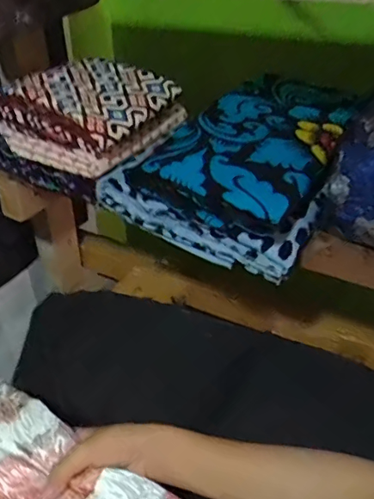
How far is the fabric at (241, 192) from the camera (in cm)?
53.6
